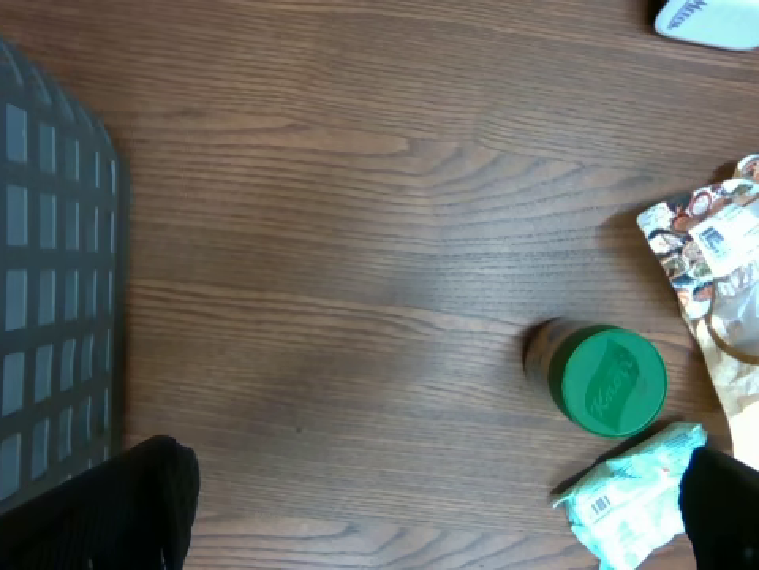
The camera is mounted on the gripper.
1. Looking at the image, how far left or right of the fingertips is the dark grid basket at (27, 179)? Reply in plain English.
Roughly 7.0 in to the left for the dark grid basket.
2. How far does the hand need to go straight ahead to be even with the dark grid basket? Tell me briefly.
Looks like 5.8 in.
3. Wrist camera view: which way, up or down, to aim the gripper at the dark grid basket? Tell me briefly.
Needs to go up.
